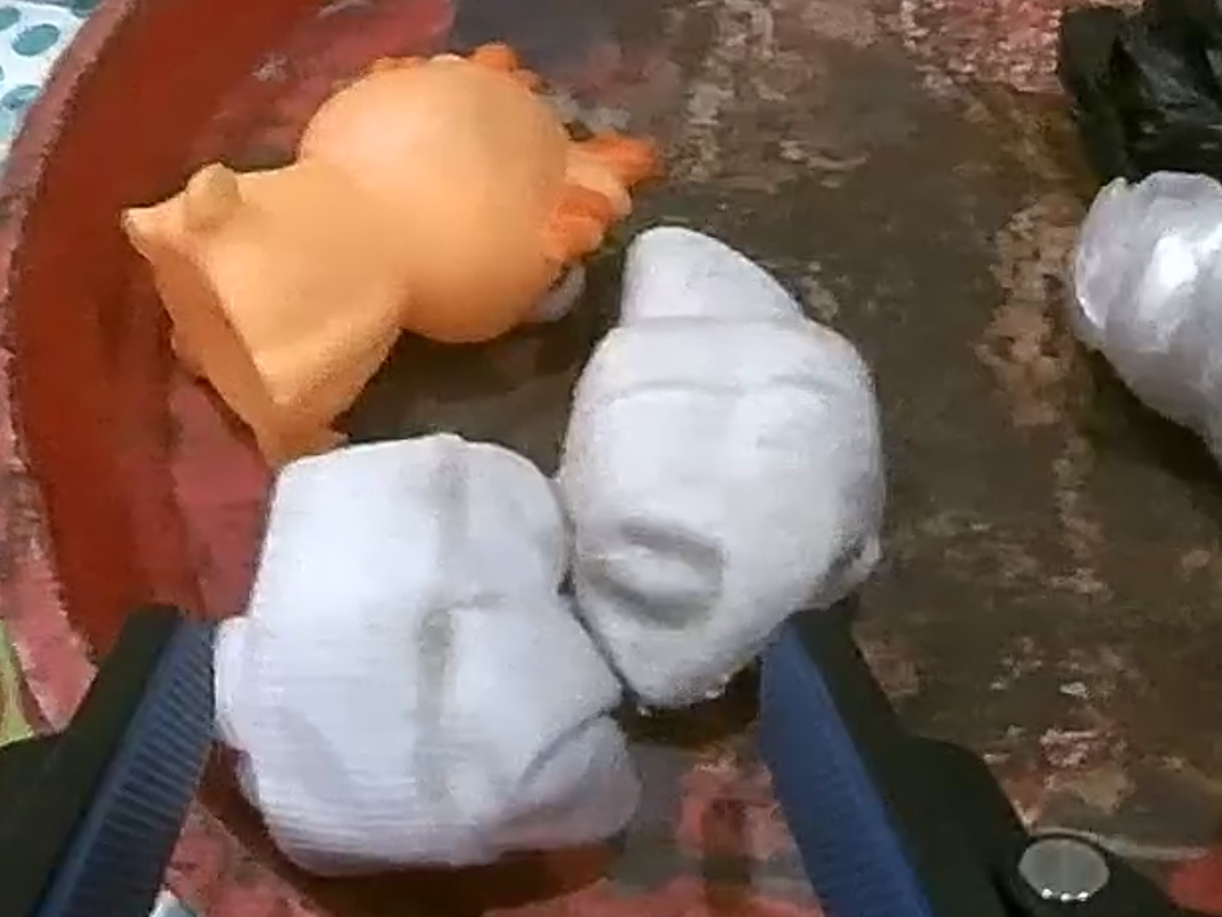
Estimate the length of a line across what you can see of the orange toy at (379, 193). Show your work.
True span: about 4.6 cm
Endpoints: (325, 102), (467, 342)
Span in pixels = sqrt((467 - 325)^2 + (342 - 102)^2) = 279 px
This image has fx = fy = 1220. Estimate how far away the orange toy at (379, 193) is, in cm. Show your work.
Distance from the camera = focal length * true span / span in pixels = 1220 * 4.6 / 279 = 20.1 cm
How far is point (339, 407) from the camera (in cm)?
18.9
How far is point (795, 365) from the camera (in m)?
0.164
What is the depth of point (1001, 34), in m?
0.265
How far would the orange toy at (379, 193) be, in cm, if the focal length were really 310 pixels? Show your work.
Distance from the camera = focal length * true span / span in pixels = 310 * 4.6 / 279 = 5.1 cm
